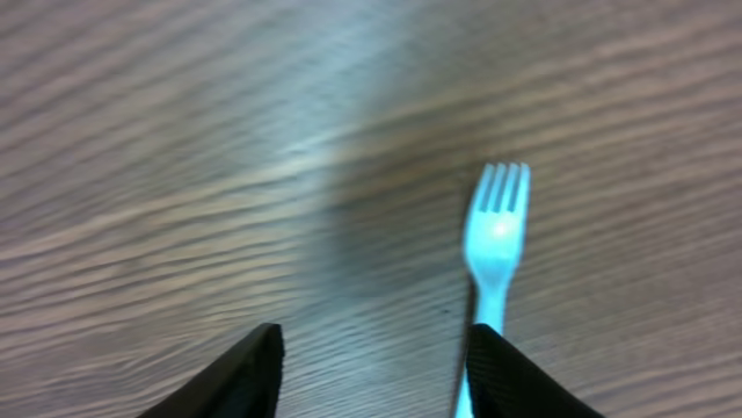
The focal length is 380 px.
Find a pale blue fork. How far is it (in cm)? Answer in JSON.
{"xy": [499, 208], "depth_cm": 16.0}
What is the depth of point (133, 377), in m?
0.195
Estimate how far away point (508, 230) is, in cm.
16.1
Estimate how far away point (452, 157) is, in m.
0.163
